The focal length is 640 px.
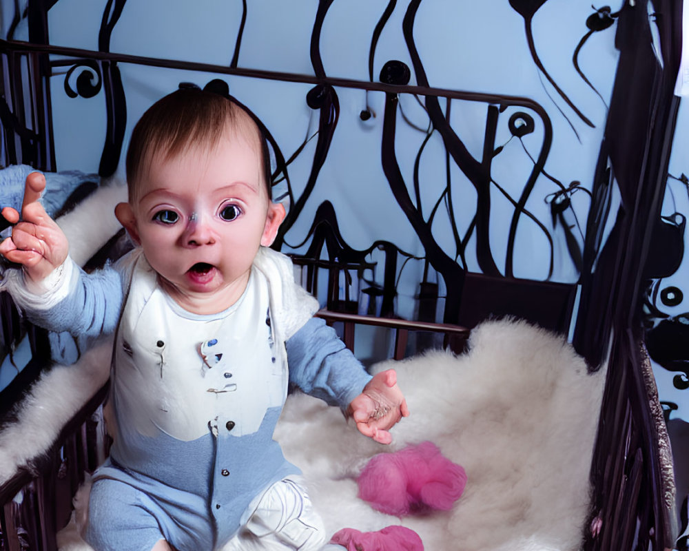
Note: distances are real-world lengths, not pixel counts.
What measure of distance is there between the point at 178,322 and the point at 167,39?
303 mm

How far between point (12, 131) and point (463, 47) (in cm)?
49

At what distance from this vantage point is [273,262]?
663 mm

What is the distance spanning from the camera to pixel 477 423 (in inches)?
30.9

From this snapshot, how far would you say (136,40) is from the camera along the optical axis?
67 centimetres

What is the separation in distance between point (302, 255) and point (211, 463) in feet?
0.88

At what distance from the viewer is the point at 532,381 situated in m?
0.79

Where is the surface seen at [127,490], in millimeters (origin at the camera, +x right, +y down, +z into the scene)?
(-211, 209, 620)

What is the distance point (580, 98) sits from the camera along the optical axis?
72cm

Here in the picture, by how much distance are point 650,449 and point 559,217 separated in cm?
30

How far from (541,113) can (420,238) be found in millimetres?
199

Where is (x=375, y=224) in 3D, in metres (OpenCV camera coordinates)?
(0.04, -0.06, 0.76)

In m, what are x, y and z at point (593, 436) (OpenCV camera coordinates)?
(0.29, 0.18, 0.73)

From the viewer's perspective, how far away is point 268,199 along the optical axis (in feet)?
1.94

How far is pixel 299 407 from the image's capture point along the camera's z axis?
0.78 meters

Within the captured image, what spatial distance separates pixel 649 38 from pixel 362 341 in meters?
0.47

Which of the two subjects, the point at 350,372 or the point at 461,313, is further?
the point at 461,313

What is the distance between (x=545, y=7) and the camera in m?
0.68

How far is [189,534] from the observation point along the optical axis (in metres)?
0.64

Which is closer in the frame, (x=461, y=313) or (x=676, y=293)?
(x=676, y=293)
